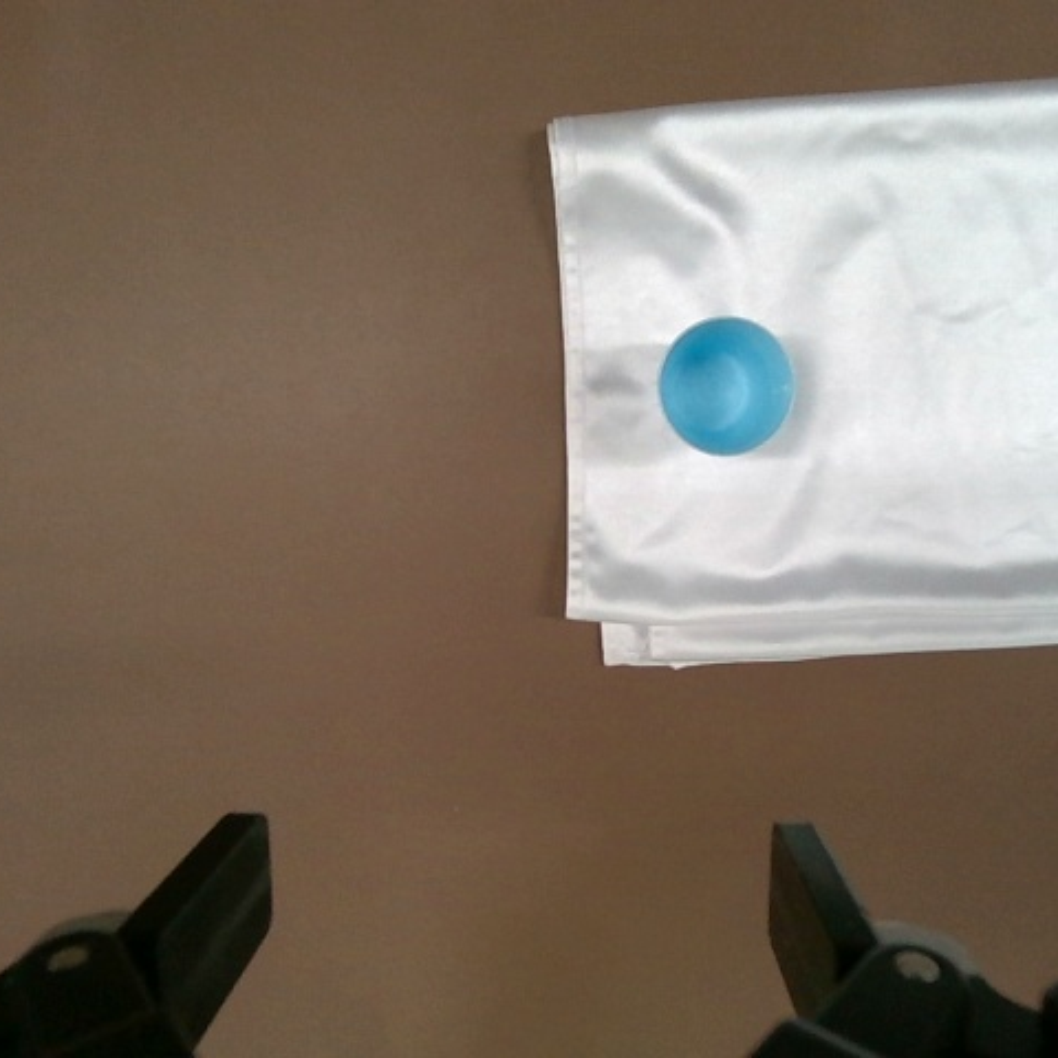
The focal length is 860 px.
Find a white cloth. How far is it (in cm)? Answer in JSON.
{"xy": [1012, 281], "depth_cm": 53.5}
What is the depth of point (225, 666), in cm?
58.6
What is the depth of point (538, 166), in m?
0.533
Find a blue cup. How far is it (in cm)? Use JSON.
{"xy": [728, 373], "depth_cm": 46.2}
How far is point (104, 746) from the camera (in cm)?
59.6
